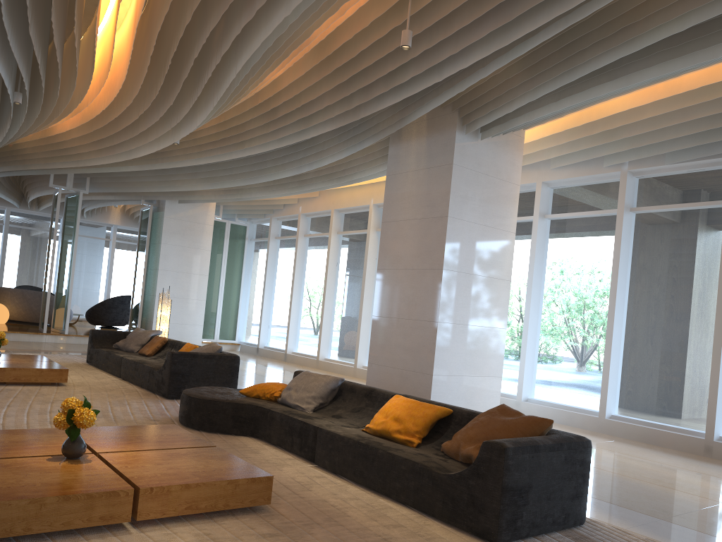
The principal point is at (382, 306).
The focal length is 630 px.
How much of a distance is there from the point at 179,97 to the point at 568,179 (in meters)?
5.58

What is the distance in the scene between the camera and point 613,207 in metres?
8.66

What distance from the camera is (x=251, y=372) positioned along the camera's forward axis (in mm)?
11522

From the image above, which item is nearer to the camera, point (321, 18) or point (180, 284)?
point (321, 18)

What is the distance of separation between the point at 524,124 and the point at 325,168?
4.75 m

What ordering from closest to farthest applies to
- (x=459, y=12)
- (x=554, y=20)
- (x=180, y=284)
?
(x=554, y=20), (x=459, y=12), (x=180, y=284)

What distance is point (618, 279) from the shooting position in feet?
27.2

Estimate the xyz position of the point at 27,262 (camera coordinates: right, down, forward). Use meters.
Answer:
(-11.26, -1.43, 19.84)

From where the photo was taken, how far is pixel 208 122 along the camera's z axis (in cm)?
969

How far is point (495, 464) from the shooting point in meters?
3.53

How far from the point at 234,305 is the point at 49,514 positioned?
13850mm

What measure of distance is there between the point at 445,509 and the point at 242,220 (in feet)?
45.6

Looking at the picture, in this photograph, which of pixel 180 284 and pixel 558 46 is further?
pixel 180 284

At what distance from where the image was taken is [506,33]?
5.02m

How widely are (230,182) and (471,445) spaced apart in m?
9.41

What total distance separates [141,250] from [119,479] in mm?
13040

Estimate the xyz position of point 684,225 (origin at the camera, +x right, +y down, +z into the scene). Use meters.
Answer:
(3.80, -1.03, 7.88)

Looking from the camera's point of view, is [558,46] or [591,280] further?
[591,280]

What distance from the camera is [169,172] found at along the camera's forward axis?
12.8 metres

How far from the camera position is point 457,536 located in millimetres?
3610

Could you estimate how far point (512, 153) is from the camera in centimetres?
803

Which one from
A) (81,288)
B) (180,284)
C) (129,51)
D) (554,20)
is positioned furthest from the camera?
(81,288)

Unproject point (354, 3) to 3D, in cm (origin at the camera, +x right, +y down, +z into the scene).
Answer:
(-25, -263, 543)
